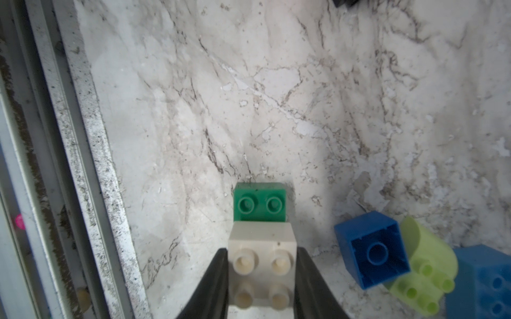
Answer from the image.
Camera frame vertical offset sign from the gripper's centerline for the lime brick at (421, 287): down
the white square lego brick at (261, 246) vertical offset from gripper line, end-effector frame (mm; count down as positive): -19
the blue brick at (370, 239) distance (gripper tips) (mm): 72
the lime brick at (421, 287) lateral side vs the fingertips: right
